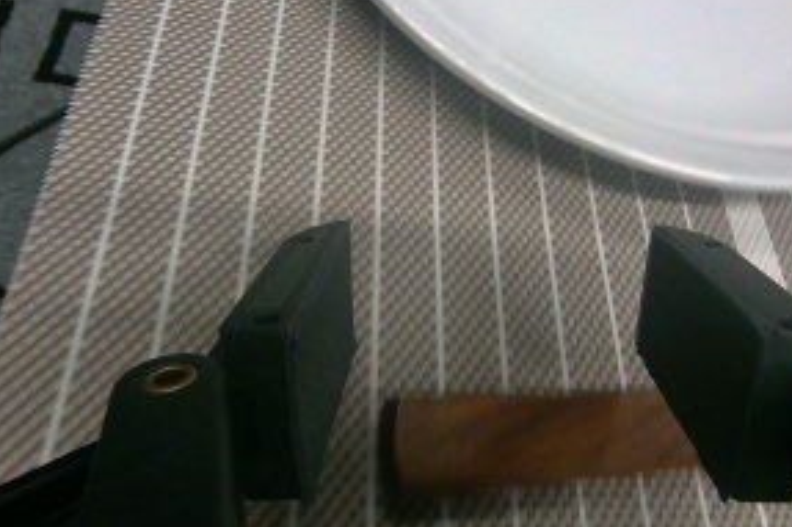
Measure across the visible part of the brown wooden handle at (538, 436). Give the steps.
Actual span ≈ 1.4 cm
Opposite edges: (536, 396), (541, 484)
Apparent span = √((541 − 536)² + (484 − 396)²) = 88 px
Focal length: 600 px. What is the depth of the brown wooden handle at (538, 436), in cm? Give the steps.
Depth = focal length × actual span / apparent span = 600 × 1.4 / 88 = 9.5 cm
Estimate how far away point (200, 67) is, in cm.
13.4
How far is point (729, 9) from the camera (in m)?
0.191
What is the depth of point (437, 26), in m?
0.133
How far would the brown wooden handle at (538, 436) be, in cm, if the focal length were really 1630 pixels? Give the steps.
Depth = focal length × actual span / apparent span = 1630 × 1.4 / 88 = 25.9 cm
